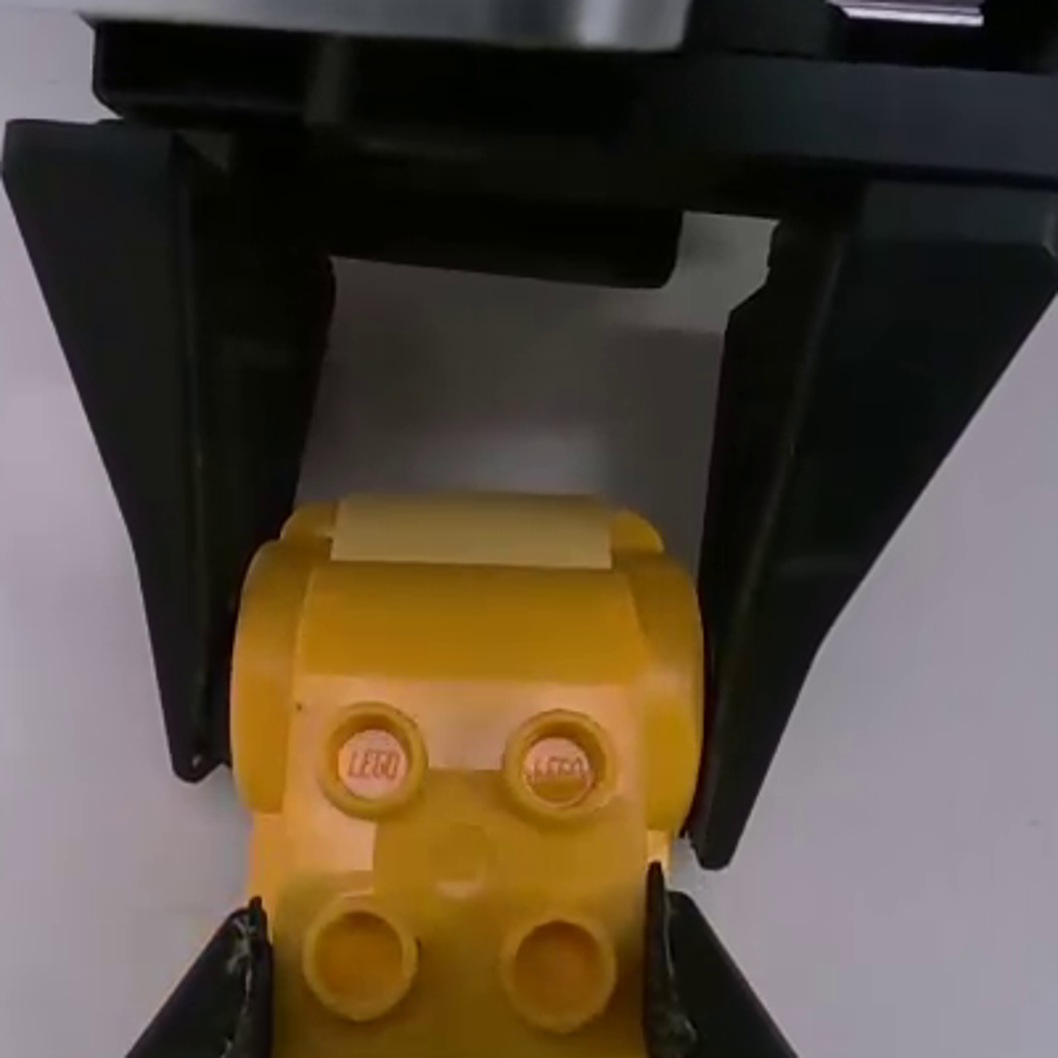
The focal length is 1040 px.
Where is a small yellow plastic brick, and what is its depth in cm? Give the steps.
Pixel: (472, 670)
Edges: (252, 858), (649, 858)
Span in the image = 649 - 252 = 397 px
True span ≈ 3.7 cm
Distance = focal length × true span / span in the image = 1040 × 3.7 / 397 = 9.7 cm
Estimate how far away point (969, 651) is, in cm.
14.9
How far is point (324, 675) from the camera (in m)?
0.096
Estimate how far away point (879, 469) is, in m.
0.098
